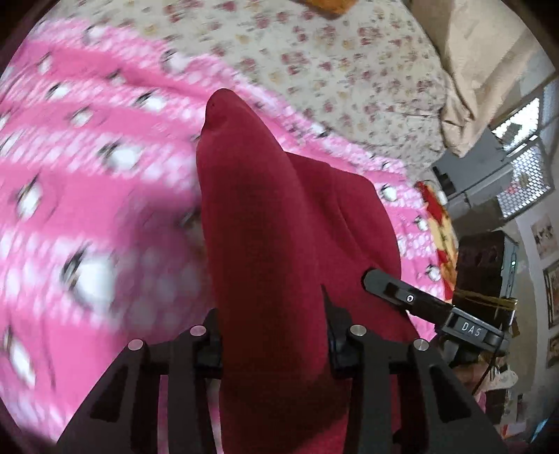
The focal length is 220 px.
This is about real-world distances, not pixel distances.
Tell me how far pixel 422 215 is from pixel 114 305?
0.640 meters

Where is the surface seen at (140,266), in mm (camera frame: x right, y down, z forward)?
(-109, 26, 143)

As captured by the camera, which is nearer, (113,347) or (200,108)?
(113,347)

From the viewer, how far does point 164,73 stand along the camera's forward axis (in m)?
0.229

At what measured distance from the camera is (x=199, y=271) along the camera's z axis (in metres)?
0.173

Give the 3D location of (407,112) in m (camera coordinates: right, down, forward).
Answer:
(0.404, -0.381, 0.509)

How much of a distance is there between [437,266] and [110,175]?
0.645 metres

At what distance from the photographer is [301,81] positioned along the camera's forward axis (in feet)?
1.161

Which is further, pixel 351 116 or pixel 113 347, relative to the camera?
pixel 351 116

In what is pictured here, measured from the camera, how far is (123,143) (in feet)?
0.589

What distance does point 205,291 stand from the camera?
16.9 centimetres

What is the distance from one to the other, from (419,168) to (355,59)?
0.504m

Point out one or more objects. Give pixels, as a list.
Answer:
- dark red garment (265,244)

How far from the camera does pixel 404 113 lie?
508mm

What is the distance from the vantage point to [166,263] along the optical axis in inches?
6.22

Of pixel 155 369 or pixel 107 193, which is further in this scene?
pixel 107 193

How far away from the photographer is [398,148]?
1.796 feet

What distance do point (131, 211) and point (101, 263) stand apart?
0.178 feet
